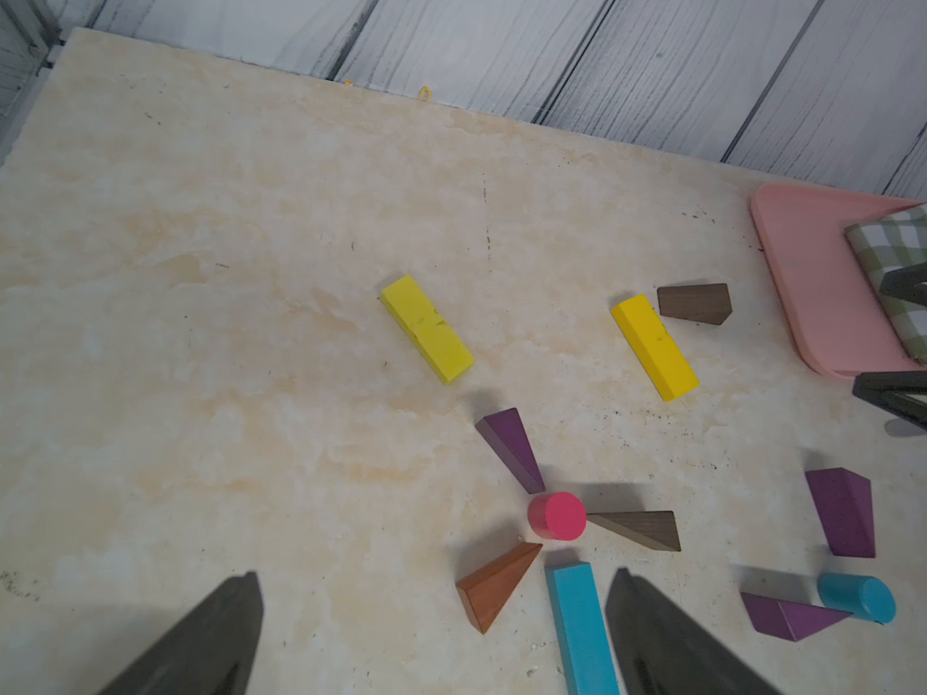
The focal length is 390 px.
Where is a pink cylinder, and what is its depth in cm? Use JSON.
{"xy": [558, 517], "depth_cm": 26.2}
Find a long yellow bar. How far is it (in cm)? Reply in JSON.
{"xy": [404, 297], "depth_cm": 31.4}
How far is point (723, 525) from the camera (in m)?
0.310
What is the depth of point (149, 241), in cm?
30.8
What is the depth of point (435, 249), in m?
0.351
